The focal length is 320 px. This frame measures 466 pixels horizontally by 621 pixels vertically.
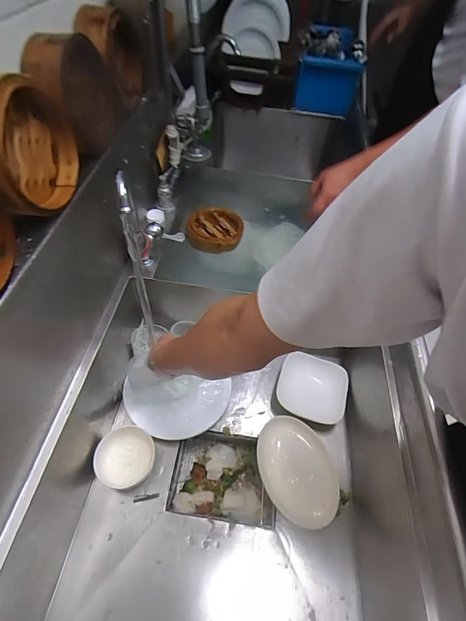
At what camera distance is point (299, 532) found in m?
0.586

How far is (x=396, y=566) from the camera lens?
52.9cm

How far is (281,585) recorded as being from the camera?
541mm

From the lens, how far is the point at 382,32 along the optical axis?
1.035 m

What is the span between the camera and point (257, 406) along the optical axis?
2.357ft

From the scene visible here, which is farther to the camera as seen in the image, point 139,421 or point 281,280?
point 139,421

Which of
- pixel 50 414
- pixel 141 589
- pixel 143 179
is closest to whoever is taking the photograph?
pixel 50 414

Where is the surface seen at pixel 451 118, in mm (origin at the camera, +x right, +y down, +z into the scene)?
(105, -93, 154)

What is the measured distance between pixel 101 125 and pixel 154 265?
0.892ft

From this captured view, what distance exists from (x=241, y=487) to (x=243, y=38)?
50.72 inches

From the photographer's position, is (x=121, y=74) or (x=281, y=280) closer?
(x=281, y=280)

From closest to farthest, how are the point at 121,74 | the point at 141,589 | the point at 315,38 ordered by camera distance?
1. the point at 141,589
2. the point at 121,74
3. the point at 315,38

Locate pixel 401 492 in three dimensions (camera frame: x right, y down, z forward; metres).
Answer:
(0.312, 0.337, 0.592)

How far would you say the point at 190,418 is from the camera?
2.214 ft

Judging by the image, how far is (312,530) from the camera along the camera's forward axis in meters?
0.585

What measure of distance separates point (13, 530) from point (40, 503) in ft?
0.449

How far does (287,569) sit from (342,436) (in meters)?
0.255

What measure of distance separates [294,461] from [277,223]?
59.5 cm

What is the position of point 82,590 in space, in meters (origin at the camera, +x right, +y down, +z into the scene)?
(-0.250, 0.465, 0.529)

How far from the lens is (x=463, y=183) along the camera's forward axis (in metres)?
0.150

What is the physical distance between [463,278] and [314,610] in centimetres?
61.9

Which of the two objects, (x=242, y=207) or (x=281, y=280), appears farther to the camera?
(x=242, y=207)

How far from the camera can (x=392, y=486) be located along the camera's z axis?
0.603 metres
